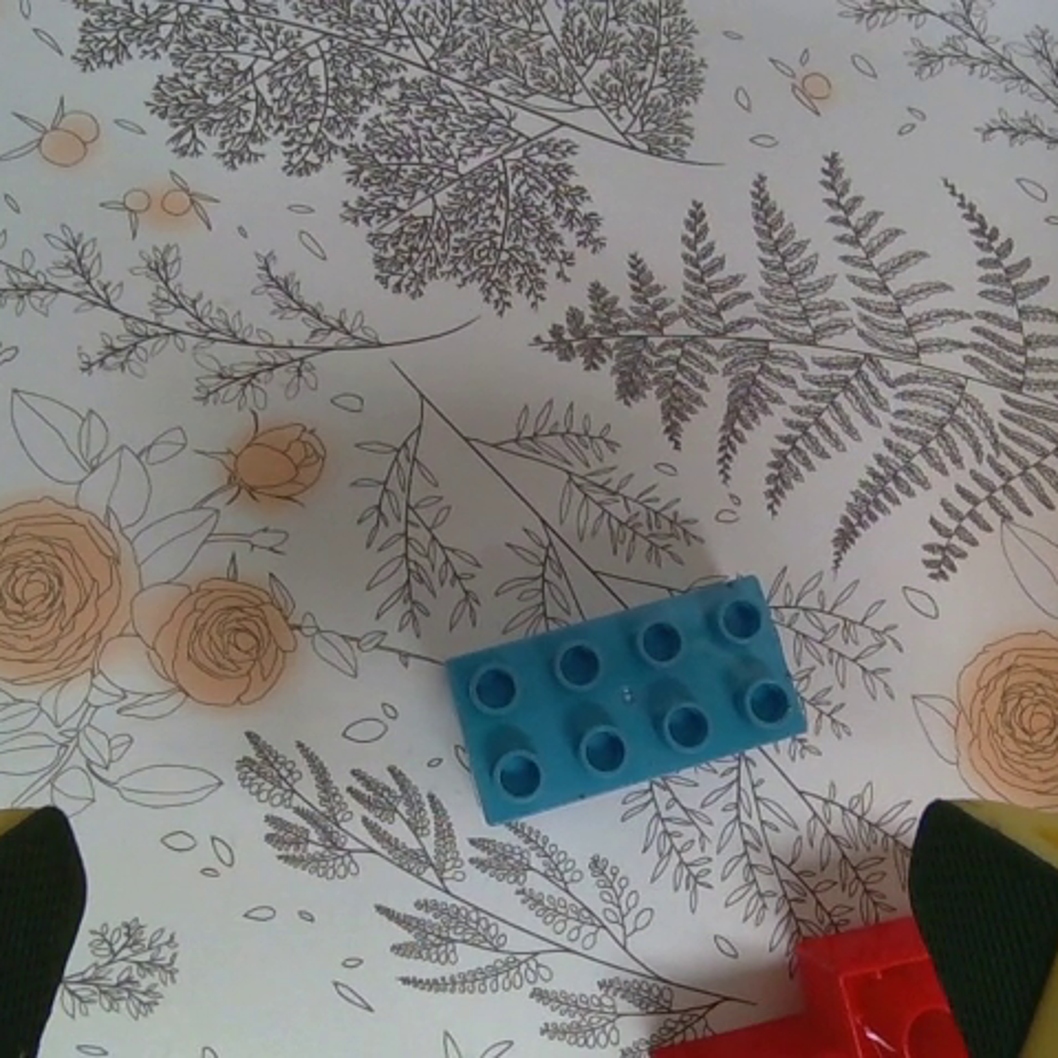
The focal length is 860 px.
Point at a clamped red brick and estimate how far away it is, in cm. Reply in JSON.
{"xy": [878, 1003], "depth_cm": 15.2}
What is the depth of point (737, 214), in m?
0.20
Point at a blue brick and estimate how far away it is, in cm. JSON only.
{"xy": [609, 704], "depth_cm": 16.2}
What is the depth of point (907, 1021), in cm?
15.0
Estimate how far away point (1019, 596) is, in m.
0.19
